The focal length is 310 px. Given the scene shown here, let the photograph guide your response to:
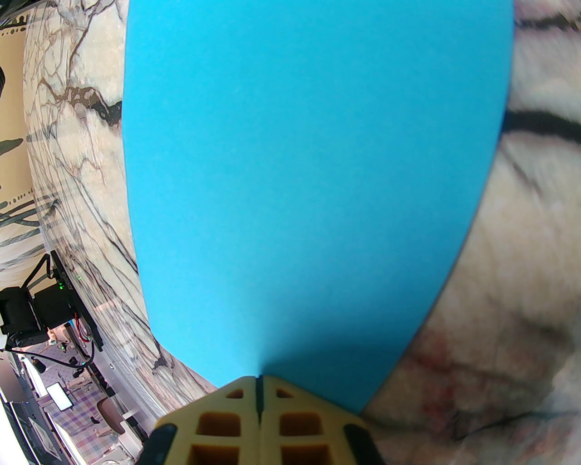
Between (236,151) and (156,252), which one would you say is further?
(156,252)

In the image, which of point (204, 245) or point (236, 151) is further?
point (204, 245)

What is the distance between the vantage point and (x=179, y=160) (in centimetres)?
7.9

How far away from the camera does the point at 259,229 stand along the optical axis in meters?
0.07

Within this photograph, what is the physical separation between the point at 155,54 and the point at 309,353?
0.299 feet

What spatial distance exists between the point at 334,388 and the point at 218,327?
0.04 meters

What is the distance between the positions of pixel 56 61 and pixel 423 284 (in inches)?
9.77

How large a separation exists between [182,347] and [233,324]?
0.05 m

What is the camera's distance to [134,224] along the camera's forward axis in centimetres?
11.6

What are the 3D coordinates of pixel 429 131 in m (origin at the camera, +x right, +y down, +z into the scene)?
(0.024, -0.015, 0.037)

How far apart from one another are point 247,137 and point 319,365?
56mm

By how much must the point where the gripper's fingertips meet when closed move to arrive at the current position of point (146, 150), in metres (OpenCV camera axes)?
(-0.040, -0.076, 0.000)

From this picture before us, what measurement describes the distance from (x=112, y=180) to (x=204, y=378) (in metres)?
0.10

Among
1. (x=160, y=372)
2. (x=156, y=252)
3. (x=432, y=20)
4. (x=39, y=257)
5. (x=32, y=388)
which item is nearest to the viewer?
(x=432, y=20)

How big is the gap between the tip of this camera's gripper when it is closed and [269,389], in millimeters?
14

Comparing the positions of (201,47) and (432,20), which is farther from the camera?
(201,47)

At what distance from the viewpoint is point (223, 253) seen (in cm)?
8.0

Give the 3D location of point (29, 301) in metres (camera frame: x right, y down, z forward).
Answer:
(-0.344, 0.098, 0.336)

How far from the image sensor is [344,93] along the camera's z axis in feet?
0.14

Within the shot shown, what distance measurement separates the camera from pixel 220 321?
0.309ft

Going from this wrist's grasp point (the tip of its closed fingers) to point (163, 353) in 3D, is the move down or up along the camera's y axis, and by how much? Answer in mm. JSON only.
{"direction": "down", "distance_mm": 18}

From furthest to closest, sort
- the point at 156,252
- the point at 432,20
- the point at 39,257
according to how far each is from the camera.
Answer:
1. the point at 39,257
2. the point at 156,252
3. the point at 432,20

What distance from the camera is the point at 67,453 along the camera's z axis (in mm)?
2204

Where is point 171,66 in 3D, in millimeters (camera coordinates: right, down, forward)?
(-24, -45, 69)

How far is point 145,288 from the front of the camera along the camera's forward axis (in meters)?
0.13

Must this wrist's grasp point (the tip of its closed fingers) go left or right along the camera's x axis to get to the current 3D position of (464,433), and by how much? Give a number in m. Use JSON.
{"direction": "right", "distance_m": 0.044}

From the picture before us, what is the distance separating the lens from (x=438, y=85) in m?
0.03
